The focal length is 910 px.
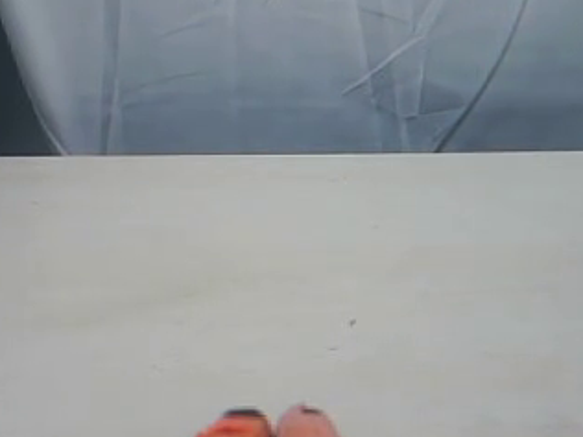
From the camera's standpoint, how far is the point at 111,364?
1.522 feet

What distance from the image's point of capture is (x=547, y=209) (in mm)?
630

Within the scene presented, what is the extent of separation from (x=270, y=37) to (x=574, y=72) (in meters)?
0.26

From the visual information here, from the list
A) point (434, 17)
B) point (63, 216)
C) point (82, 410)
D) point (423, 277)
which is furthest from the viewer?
point (434, 17)

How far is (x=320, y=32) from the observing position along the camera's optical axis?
766mm

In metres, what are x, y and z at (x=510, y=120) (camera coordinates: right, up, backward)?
(0.193, 0.086, -0.813)

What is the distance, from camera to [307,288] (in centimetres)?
53.4

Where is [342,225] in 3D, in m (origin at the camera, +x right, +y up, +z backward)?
(0.034, -0.005, -0.605)

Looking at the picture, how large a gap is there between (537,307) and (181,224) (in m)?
0.23

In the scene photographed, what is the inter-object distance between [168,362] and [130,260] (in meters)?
0.11

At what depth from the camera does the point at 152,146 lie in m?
0.79

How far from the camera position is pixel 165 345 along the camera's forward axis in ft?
1.57

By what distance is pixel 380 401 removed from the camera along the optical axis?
442 mm

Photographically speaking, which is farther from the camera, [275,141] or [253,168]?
[275,141]

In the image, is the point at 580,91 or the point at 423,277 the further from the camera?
the point at 580,91

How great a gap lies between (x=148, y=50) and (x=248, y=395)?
398mm

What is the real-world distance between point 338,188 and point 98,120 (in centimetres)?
23.6

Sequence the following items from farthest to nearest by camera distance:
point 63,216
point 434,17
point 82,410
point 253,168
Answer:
point 434,17, point 253,168, point 63,216, point 82,410

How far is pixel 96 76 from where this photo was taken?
2.473 feet

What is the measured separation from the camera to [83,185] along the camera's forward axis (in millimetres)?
652

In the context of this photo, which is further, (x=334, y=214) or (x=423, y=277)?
(x=334, y=214)

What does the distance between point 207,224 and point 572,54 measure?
37.7 centimetres

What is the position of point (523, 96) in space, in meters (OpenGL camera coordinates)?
(0.202, 0.106, -0.803)
